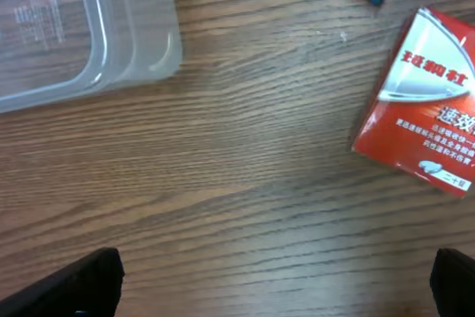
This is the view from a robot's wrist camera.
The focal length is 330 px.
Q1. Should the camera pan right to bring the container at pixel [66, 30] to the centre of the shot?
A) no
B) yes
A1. A) no

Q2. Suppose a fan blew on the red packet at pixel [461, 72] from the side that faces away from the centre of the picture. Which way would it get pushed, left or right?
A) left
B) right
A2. A) left

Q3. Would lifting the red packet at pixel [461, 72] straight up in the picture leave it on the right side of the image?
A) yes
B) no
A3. A) yes

